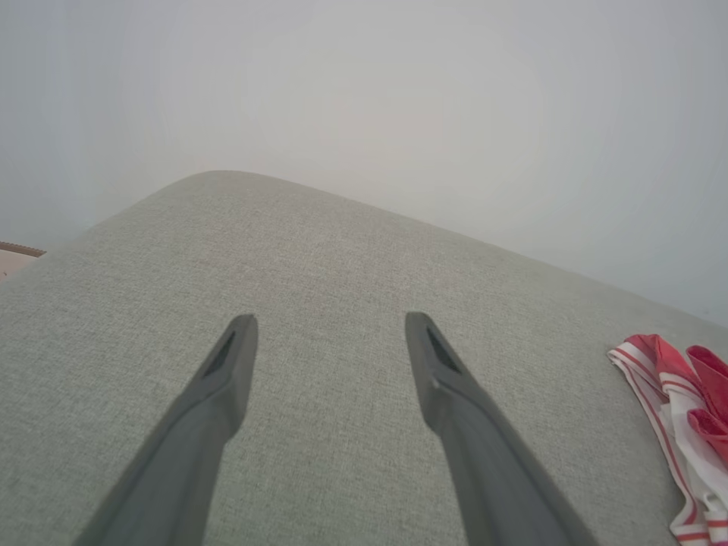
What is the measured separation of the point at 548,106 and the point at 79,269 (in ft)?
1.850

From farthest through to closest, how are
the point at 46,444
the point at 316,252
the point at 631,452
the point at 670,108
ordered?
the point at 670,108 > the point at 316,252 > the point at 631,452 > the point at 46,444

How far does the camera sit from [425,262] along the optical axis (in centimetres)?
34.3

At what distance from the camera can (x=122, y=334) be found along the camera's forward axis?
21.4 centimetres

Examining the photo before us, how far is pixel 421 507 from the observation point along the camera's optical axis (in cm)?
18.5

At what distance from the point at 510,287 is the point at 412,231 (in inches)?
4.43

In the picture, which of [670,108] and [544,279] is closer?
[544,279]

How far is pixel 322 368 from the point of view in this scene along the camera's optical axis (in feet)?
0.749

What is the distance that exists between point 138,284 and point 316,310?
0.127m

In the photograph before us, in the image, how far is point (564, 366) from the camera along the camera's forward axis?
267 millimetres

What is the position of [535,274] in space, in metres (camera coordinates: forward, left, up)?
(0.364, -0.162, -0.001)

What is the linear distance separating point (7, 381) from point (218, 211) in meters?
0.216

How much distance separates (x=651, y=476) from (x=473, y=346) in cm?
11.9

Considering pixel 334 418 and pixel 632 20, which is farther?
pixel 632 20

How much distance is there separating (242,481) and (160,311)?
0.122 meters

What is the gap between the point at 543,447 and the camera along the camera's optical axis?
0.218 meters

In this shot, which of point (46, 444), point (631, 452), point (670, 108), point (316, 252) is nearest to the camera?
point (46, 444)

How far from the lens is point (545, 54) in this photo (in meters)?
0.471

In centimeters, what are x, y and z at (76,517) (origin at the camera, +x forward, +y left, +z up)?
(14.4, 12.0, -10.3)

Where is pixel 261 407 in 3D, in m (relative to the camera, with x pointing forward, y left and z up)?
(0.202, 0.057, -0.074)

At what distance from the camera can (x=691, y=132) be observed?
504 mm

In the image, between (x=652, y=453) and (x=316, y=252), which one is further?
(x=316, y=252)

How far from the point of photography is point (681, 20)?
0.436 meters
